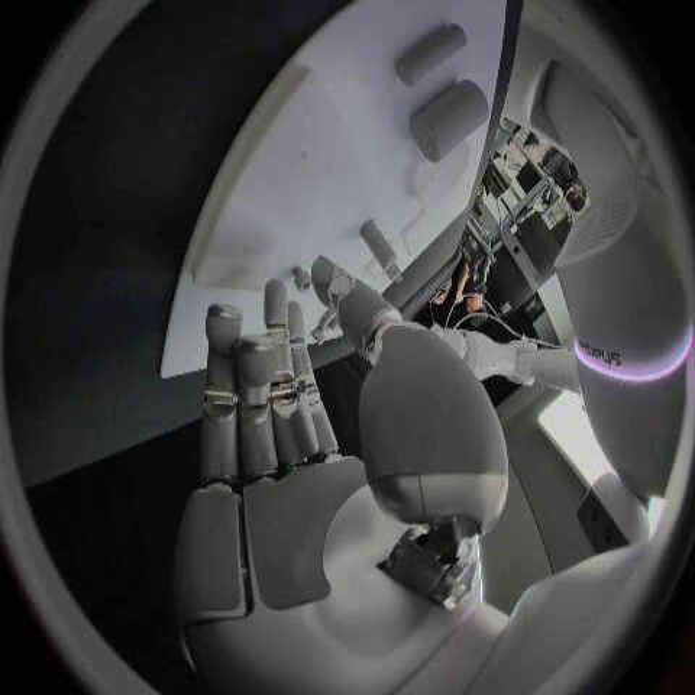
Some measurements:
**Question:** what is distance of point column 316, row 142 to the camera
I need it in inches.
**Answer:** 3 in

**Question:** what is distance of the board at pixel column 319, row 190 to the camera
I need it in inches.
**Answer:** 4 in

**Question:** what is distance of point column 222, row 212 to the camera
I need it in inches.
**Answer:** 3 in

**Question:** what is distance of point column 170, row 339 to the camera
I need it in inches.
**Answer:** 5 in

